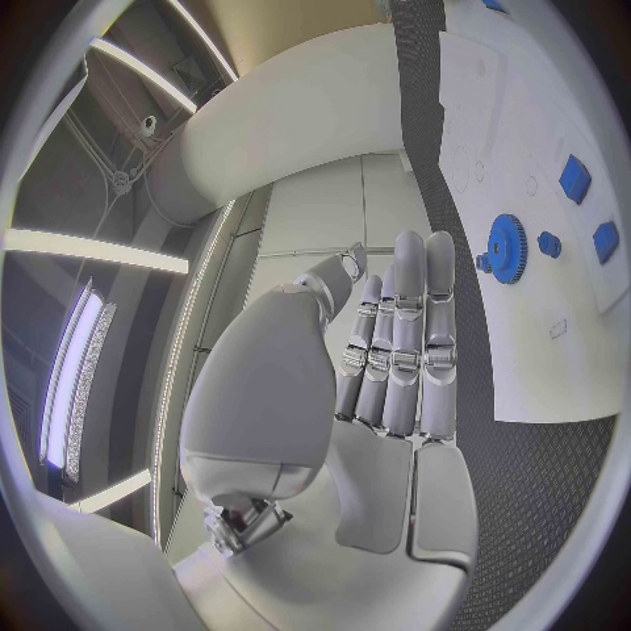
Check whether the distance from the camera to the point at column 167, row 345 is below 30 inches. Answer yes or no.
no
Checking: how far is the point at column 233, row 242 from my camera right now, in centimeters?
approximately 184.3 centimeters
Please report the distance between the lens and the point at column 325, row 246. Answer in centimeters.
approximately 124.1 centimeters
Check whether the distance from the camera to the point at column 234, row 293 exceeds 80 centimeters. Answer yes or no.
yes
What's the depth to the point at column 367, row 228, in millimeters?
approximately 1180 millimeters
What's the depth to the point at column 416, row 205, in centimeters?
approximately 111.0 centimeters
